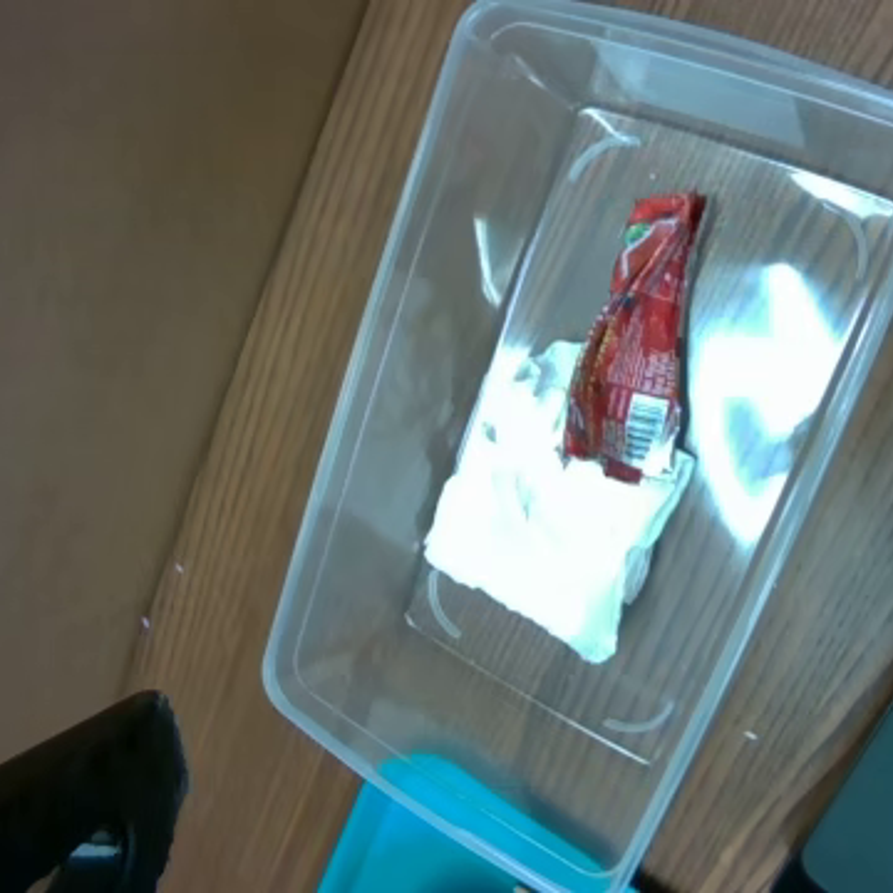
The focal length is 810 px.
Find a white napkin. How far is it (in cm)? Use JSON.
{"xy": [546, 532], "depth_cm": 40.3}
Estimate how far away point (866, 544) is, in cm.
35.5
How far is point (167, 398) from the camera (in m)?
0.45
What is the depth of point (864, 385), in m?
0.35
